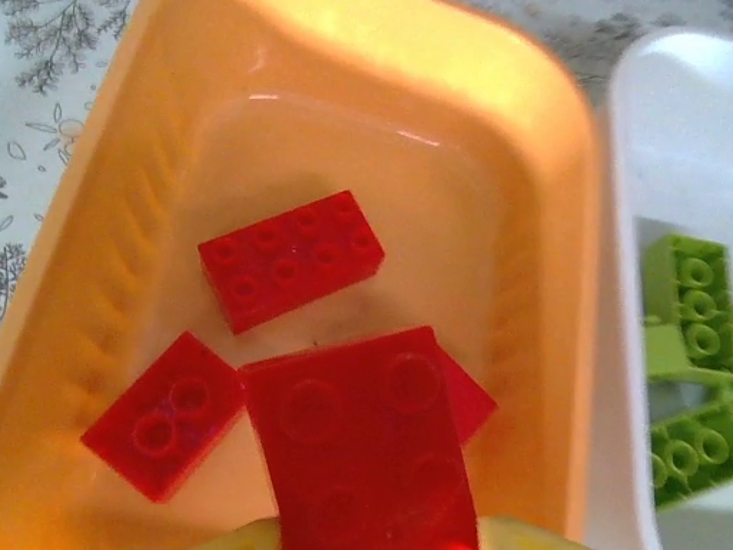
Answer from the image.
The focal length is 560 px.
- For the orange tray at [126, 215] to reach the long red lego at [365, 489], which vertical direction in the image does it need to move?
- Down
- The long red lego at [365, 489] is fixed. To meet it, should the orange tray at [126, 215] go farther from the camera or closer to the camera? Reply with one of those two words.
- Closer
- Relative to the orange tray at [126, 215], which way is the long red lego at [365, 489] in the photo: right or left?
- Right
